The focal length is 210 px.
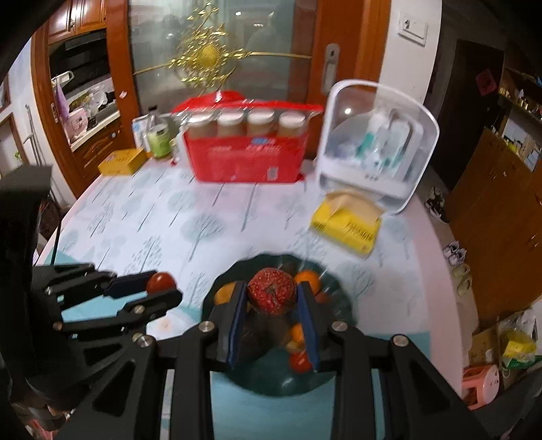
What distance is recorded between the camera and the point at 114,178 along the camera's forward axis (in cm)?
54.5

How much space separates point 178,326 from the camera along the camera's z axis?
0.292 metres

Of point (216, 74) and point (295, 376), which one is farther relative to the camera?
point (216, 74)

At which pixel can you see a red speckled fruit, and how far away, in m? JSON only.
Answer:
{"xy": [271, 291], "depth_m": 0.112}

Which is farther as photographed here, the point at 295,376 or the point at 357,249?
the point at 357,249

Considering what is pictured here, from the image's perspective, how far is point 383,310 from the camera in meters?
0.321

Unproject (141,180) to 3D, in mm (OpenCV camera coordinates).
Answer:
(-404, -163, 532)

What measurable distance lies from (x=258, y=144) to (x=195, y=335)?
1.381ft

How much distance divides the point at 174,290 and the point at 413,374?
161 mm

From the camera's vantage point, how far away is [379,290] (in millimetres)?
346

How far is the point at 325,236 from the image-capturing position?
407 millimetres

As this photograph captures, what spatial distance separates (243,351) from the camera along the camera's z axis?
232mm

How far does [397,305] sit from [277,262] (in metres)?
0.248

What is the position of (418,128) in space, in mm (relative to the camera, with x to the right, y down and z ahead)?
(303, -217, 308)

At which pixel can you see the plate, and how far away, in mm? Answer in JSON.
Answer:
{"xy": [340, 302], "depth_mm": 312}

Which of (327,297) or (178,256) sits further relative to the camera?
(178,256)

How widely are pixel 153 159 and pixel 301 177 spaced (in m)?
0.510

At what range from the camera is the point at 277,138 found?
41.2 cm

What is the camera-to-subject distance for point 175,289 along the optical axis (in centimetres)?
14.6
